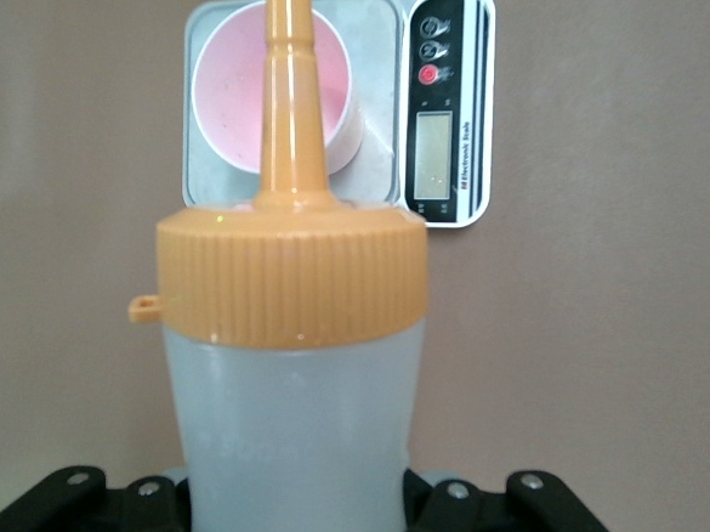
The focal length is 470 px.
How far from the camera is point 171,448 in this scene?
36.3 centimetres

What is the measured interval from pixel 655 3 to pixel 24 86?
0.464m

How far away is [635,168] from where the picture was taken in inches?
11.38

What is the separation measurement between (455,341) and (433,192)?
0.100m

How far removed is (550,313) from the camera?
302 mm

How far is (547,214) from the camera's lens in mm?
301

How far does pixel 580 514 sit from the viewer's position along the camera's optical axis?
3.67 inches

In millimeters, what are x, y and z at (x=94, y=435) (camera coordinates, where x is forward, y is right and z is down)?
(378, -214, 139)

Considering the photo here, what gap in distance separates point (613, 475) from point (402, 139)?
25.1 cm

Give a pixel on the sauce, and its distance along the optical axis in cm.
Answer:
(293, 392), 7.4 cm

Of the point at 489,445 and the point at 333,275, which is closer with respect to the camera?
the point at 333,275

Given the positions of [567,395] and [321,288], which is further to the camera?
[567,395]

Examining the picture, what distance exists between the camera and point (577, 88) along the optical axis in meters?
0.295

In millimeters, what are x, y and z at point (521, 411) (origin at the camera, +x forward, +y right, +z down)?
(307, 109, 95)

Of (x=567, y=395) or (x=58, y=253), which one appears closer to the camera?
(x=567, y=395)

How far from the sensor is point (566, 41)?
0.296 metres

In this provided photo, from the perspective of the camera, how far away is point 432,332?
31.8 cm

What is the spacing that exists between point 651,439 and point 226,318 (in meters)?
0.316
